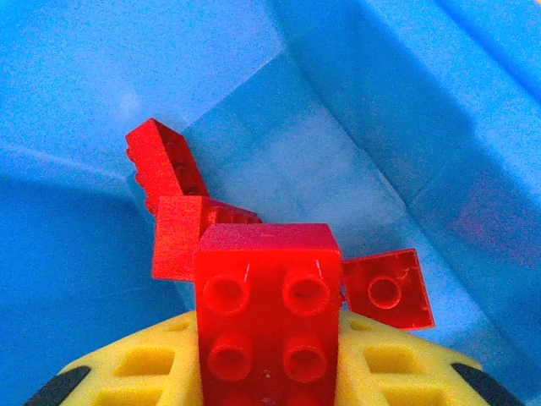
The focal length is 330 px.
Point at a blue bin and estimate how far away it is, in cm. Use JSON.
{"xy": [84, 85], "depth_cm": 14.0}
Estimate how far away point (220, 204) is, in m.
0.136
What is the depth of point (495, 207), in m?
0.068
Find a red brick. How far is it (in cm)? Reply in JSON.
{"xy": [270, 312], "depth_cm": 6.9}
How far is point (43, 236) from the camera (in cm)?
13.5
